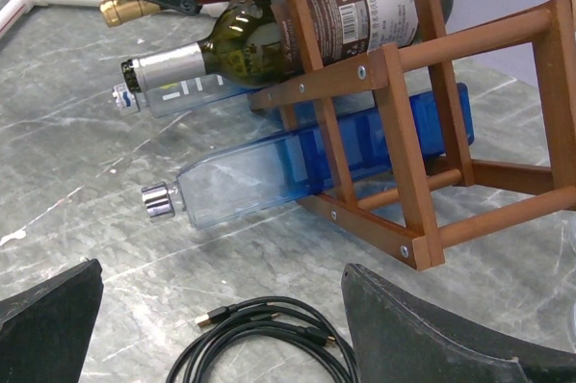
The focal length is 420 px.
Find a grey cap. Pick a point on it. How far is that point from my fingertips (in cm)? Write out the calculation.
Where the fingertips would meet: at (219, 272), depth ≈ 14.9 cm
Grey cap: at (155, 195), depth ≈ 36.9 cm
Ahead = object depth - fingertip depth = 36.9 - 14.9 = 22.0 cm
Right of the fingertips ≈ -6.5 cm
Down from the fingertips ≈ -4.0 cm
Distance = √(ahead² + right² + down²) = √(22.0² + (-6.5)² + (-4.0)²) = 23.3 cm
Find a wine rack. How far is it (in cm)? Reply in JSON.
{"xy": [563, 186], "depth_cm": 25.6}
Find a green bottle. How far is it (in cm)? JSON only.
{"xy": [362, 19], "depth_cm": 34.6}
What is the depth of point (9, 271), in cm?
43.9
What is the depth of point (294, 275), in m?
0.41
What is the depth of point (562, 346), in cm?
34.9
